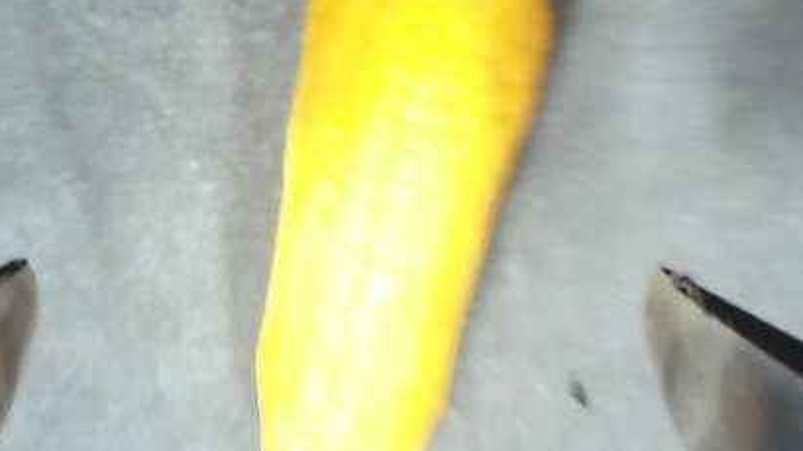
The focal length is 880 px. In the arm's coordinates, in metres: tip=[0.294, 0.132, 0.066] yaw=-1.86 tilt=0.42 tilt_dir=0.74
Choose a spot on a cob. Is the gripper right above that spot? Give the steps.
Cob: at (393, 214)
Going straight down, the gripper lands at: (412, 236)
Offset right in the image ≈ -0.003 m
Offset up in the image ≈ 0.004 m
Image right, in the arm's axes = (cos(yaw), sin(yaw)) = (cos(-1.86), sin(-1.86)) = (-0.285, -0.958)
Image up, in the arm's axes = (-sin(yaw), cos(yaw)) = (0.958, -0.285)
Move = offset right × image right + offset up × image up = -0.003 × (-0.285, -0.958) + 0.004 × (0.958, -0.285) = (0.005, 0.002) m
New position = tip + move = (0.294, 0.132) + (0.005, 0.002) = (0.299, 0.134) m
Distance to move = √(0.005² + 0.002²) = 0.005 m
Lined up (within 0.02 m)? 0.005 < 0.02, so yes
